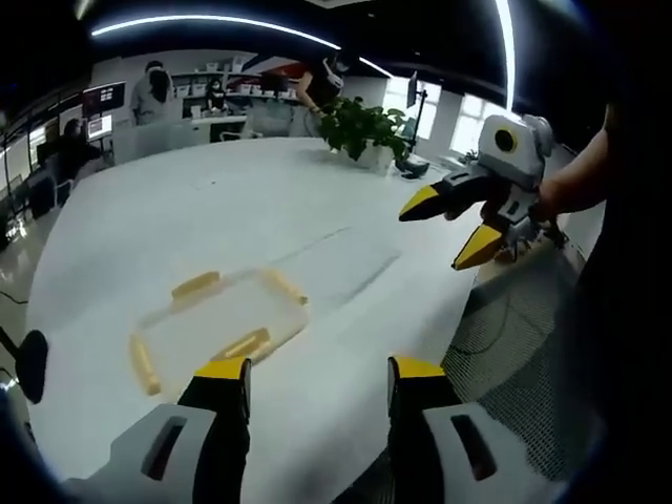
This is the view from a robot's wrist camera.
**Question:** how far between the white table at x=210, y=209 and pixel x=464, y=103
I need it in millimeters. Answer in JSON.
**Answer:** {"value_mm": 6310}

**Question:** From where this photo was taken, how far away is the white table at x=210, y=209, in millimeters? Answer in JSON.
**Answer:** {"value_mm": 384}

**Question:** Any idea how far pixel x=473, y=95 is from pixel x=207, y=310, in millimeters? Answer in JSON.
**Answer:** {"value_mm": 6540}

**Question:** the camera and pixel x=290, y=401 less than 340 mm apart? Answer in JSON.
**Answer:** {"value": true}

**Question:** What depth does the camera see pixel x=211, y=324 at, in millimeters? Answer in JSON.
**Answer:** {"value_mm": 202}

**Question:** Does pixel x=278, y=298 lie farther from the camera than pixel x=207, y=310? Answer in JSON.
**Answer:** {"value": true}

